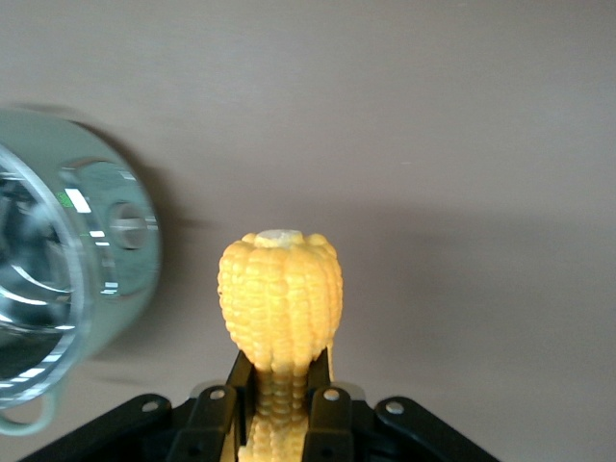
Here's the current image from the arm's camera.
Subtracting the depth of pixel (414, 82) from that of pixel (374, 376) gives 0.079 metres.
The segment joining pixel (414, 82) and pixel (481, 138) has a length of 0.085 metres.
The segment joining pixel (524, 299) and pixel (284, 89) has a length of 0.331 metres.
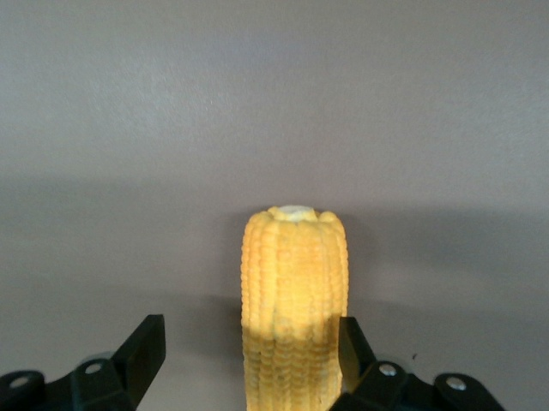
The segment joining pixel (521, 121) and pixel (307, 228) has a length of 0.125 metres.
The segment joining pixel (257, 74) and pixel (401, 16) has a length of 0.077 metres.
